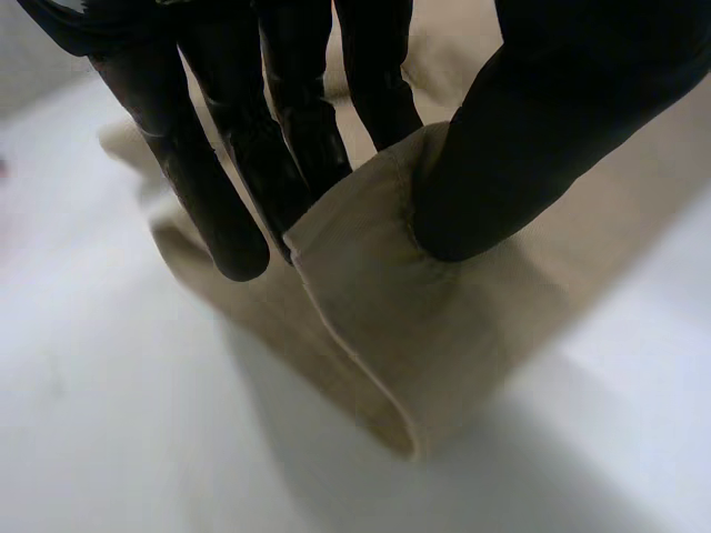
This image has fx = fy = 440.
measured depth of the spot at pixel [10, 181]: 41 cm
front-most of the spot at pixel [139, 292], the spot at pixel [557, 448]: the spot at pixel [557, 448]
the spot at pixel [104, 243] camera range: 26 cm
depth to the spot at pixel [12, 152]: 48 cm
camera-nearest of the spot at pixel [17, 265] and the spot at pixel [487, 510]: the spot at pixel [487, 510]
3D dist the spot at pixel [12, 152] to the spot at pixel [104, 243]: 34 cm
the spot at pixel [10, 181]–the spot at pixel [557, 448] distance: 49 cm
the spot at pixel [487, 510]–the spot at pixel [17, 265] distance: 31 cm
